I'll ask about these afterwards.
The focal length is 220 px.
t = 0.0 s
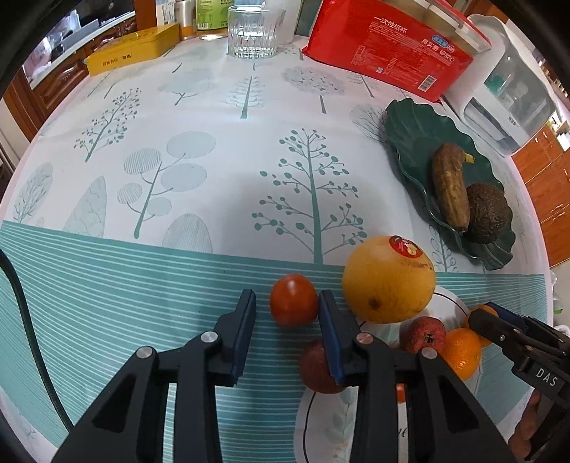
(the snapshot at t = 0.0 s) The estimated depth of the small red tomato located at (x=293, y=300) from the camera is 4.2 inches.
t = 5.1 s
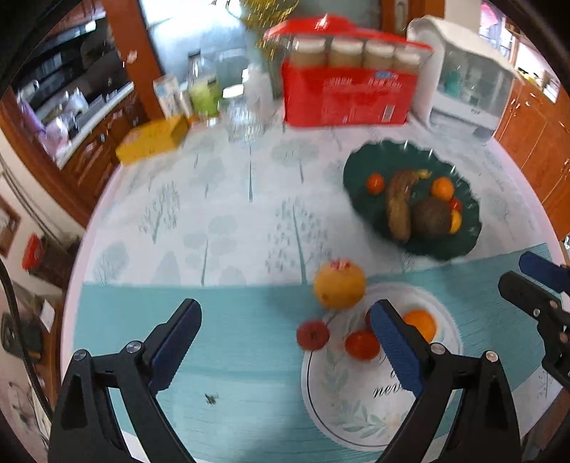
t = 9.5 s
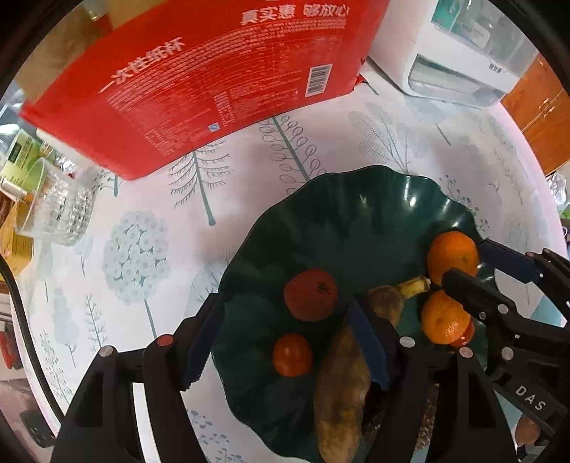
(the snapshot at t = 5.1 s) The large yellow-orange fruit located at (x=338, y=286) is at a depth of 7.8 inches.
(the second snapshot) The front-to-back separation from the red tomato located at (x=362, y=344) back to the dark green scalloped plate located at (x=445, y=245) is 2.4 inches.
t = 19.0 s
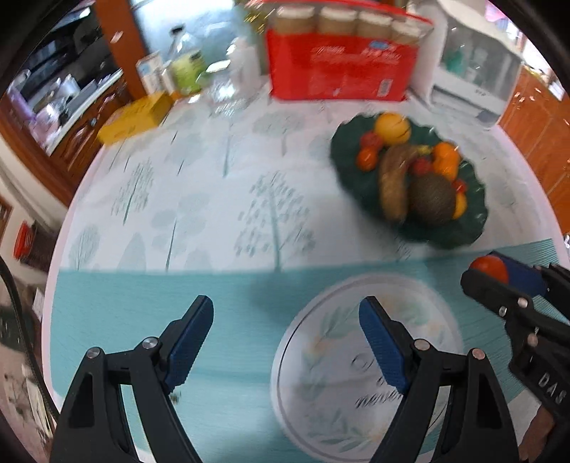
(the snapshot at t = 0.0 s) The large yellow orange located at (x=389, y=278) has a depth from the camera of 3.8 inches.
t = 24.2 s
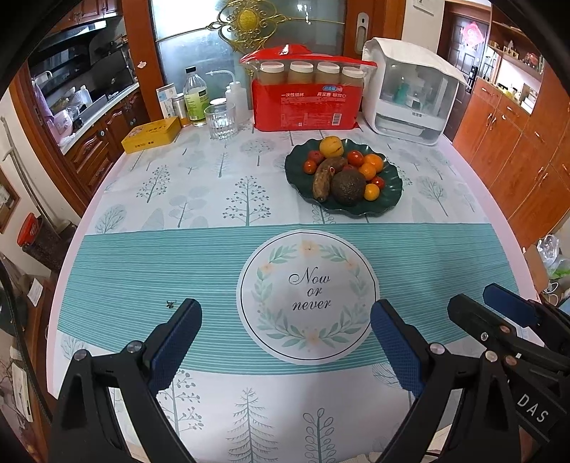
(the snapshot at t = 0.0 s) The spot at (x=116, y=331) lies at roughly 4.0 inches from the camera.
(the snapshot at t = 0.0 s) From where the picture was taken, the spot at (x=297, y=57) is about 10.7 inches away.
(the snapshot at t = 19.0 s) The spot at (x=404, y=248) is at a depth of 8.6 inches.
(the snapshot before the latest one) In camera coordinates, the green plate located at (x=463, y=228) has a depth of 8.1 inches.
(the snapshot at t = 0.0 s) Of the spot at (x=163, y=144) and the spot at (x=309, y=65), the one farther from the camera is the spot at (x=309, y=65).
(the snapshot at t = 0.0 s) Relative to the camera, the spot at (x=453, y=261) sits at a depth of 6.5 inches.
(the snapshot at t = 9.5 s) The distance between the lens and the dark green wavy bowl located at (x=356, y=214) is 6.1 inches.
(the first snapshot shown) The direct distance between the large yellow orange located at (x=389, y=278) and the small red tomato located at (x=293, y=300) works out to 1.9 inches.
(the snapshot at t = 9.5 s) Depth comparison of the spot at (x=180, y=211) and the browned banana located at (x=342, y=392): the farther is the spot at (x=180, y=211).
